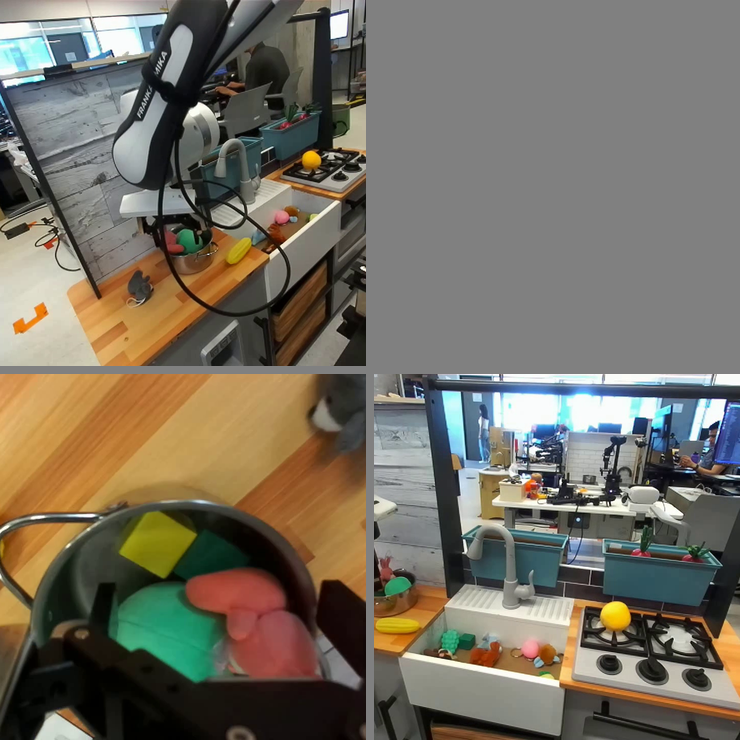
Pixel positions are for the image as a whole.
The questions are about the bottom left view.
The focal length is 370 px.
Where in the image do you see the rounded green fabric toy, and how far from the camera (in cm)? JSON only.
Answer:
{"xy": [164, 628], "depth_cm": 17.9}

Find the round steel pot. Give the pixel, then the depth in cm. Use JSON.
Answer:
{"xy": [88, 567], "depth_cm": 21.1}

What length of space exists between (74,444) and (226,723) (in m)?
0.17

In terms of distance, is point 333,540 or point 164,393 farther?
point 333,540

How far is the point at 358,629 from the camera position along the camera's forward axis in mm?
132

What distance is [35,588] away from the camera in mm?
229

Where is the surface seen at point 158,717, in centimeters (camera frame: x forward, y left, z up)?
(8.1, 0.5, -3.5)

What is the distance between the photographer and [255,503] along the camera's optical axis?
22.3 centimetres

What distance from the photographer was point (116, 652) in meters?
0.10

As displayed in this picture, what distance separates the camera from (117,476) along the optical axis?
20.9cm

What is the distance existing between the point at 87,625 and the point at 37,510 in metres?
0.12

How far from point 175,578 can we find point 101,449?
0.269 feet

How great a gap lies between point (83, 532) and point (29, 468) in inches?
2.93

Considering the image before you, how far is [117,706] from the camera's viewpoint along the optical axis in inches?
3.74

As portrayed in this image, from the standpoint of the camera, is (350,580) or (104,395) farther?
(350,580)

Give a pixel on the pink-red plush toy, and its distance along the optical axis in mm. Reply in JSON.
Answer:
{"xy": [271, 633], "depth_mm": 167}

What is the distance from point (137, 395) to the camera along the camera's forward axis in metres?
0.19

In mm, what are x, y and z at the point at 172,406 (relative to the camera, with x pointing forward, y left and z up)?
(198, 6, 80)

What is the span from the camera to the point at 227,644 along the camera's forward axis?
17.8cm

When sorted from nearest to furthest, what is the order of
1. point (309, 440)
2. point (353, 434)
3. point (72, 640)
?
point (72, 640)
point (353, 434)
point (309, 440)
